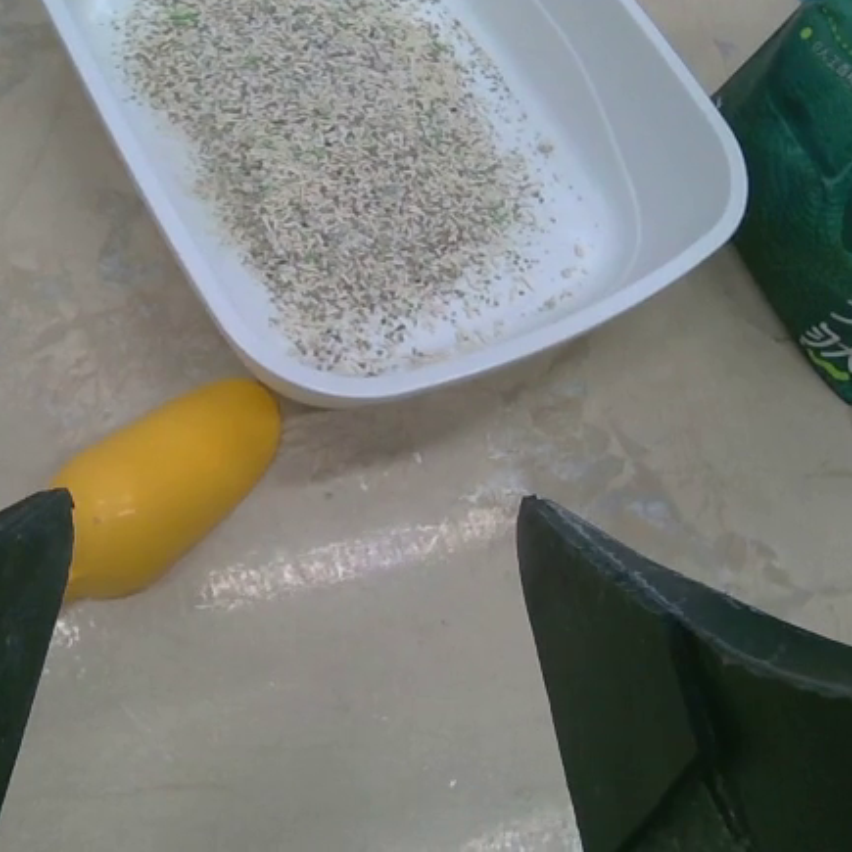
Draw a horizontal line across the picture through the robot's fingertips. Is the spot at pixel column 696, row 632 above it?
no
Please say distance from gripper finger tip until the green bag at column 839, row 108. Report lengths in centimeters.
35
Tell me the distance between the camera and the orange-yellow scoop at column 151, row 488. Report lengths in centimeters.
30
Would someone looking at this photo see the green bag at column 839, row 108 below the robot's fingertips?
no
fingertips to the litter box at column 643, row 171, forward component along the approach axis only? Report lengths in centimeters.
28
